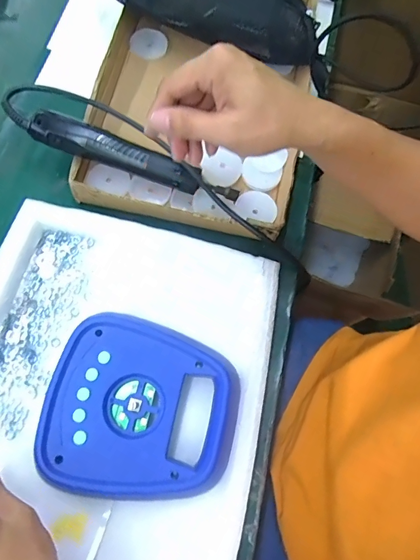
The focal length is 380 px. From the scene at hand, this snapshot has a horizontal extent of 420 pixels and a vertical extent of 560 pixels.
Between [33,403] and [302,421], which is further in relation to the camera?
[302,421]

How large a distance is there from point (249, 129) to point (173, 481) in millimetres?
303

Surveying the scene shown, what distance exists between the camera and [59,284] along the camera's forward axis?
16.30 inches

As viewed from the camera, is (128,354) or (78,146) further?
(78,146)

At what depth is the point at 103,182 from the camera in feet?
1.561

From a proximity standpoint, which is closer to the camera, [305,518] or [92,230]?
[92,230]

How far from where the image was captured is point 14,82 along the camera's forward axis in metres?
0.529

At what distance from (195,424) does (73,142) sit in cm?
33.5

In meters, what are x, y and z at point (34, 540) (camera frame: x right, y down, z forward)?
(-0.127, 0.188, 0.278)

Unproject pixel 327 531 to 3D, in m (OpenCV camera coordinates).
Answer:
(0.136, 0.293, 0.447)

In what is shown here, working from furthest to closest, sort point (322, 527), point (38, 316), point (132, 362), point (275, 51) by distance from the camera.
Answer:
point (275, 51)
point (322, 527)
point (38, 316)
point (132, 362)

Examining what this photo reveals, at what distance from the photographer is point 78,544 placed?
34.7 cm

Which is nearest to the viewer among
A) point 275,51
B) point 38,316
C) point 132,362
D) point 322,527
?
point 132,362

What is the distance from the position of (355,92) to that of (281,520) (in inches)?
39.14

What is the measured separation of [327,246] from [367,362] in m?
0.768

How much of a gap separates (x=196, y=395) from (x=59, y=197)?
293 mm

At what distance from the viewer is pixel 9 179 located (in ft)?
1.539

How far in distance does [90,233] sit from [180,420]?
0.223 metres

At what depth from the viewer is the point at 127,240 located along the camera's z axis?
42.2 cm

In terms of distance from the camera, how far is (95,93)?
0.482 meters

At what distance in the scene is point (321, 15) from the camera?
623 millimetres

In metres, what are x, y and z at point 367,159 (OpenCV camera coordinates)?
(0.146, -0.112, 0.355)

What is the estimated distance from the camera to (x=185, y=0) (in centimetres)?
50.6
